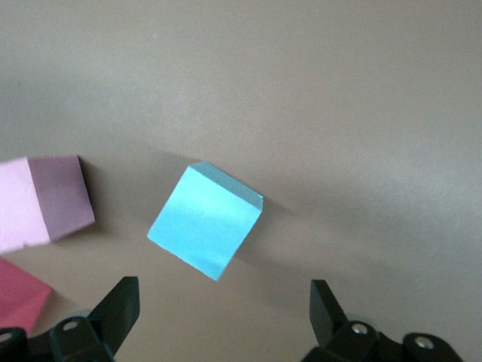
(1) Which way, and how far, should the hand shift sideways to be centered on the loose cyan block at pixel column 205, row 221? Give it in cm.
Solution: 1.6 centimetres left
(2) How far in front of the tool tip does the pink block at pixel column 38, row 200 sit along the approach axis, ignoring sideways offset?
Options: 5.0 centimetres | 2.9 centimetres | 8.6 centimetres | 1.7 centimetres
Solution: 5.0 centimetres
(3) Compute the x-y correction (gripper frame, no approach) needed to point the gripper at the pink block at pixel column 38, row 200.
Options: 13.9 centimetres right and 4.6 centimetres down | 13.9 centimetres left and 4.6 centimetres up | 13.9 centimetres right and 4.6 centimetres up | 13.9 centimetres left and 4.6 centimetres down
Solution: 13.9 centimetres left and 4.6 centimetres up
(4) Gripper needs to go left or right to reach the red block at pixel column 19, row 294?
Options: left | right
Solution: left
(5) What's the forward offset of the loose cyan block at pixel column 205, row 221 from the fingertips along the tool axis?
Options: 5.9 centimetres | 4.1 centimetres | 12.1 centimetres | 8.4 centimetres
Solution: 4.1 centimetres
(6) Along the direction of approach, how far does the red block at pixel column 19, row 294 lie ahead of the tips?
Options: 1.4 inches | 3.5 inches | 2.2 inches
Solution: 3.5 inches
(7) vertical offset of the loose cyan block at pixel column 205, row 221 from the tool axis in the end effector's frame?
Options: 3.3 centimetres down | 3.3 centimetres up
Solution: 3.3 centimetres up
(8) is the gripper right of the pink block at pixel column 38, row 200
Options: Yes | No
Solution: Yes
